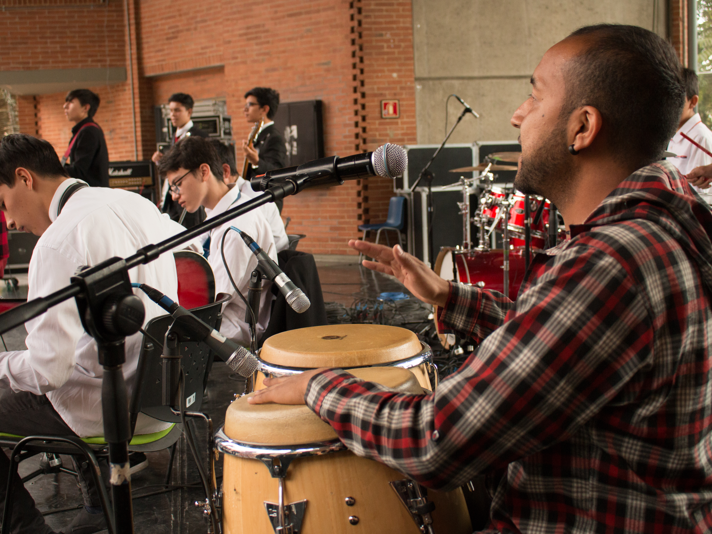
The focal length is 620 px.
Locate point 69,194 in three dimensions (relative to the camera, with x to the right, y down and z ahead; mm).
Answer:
(-1001, -254, 2171)

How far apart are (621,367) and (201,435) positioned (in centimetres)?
271

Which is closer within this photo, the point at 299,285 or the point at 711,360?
the point at 711,360

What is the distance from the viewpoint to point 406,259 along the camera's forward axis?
134 cm

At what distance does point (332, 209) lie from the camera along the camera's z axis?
917 centimetres

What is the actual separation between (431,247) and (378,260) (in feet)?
18.6

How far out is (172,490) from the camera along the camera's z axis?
8.72 feet

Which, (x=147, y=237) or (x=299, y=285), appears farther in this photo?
(x=299, y=285)

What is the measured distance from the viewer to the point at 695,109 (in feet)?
17.4

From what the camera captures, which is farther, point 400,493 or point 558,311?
point 400,493

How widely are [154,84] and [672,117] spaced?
1146 centimetres

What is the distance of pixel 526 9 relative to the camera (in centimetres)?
879

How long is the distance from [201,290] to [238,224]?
1.85 feet

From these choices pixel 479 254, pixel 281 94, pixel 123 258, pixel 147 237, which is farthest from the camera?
pixel 281 94

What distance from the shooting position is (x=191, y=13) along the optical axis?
33.6 feet

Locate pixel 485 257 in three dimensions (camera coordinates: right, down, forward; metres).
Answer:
(0.95, -0.07, 4.53)

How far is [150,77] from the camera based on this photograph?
11.3m

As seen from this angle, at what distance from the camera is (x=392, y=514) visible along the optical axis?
1.13m

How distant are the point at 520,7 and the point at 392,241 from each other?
12.3 feet

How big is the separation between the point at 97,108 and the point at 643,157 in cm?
608

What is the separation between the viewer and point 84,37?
11085 mm

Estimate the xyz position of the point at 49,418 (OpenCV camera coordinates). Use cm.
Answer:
(-97, 48, 196)

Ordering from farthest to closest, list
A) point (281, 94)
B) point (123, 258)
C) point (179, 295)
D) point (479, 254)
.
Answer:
point (281, 94), point (479, 254), point (179, 295), point (123, 258)
